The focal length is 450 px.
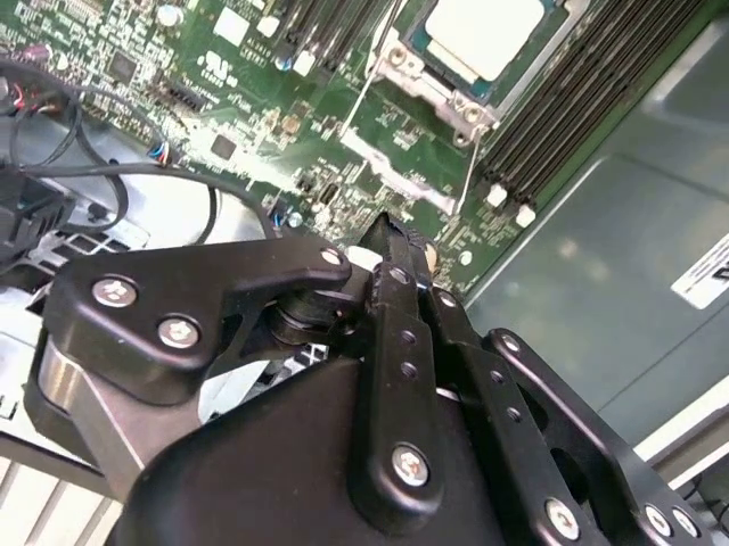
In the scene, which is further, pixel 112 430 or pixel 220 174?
pixel 220 174

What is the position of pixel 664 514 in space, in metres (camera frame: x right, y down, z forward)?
(0.057, 0.046, 0.084)

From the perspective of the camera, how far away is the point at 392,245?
153mm

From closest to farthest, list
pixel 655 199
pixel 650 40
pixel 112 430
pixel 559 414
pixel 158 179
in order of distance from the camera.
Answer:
pixel 112 430, pixel 559 414, pixel 655 199, pixel 650 40, pixel 158 179

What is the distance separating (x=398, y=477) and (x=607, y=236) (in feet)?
0.598

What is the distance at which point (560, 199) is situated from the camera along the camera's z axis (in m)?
0.247

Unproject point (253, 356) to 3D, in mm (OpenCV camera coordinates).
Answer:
(-26, 20, 106)

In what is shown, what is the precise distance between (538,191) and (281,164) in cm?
14.0

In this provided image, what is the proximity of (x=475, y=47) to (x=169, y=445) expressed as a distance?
0.695 feet

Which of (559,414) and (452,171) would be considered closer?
(559,414)

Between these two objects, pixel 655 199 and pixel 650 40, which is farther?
pixel 650 40

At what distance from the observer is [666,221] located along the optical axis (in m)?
0.179

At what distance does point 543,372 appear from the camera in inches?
4.63

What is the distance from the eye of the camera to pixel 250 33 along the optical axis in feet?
0.700

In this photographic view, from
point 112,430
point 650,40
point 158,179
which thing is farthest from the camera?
point 158,179

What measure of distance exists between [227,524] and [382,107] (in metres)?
0.211

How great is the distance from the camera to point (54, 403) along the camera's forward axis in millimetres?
76

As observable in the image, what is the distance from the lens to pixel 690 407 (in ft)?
0.407

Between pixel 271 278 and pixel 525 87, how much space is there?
0.613 ft

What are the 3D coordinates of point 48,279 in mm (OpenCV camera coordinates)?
(-150, 5, 213)

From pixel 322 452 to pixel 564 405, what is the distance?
0.067 meters

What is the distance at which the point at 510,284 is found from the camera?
248 mm

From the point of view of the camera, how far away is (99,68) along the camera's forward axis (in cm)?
21.9
